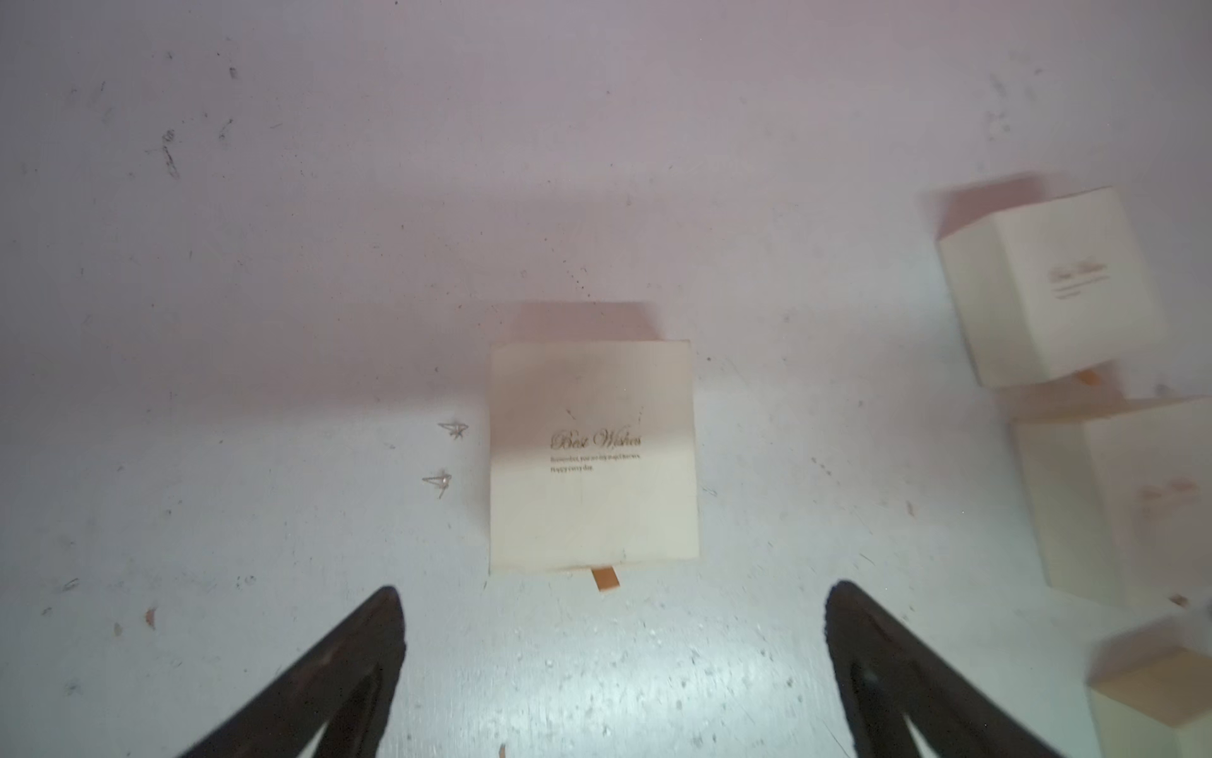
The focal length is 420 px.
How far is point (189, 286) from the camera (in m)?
0.198
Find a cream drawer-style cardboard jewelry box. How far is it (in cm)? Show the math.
Location: (1050, 282)
Edges: (1023, 206), (1078, 370)
Size in the image = √((1078 - 1023)² + (370 - 206)²) = 173 px
Real size ≈ 8.8 cm
Distance from the camera = focal length × real size / size in the image = 420 × 8.8 / 173 = 21.4 cm
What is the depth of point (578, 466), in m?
0.178
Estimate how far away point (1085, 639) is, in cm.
24.7
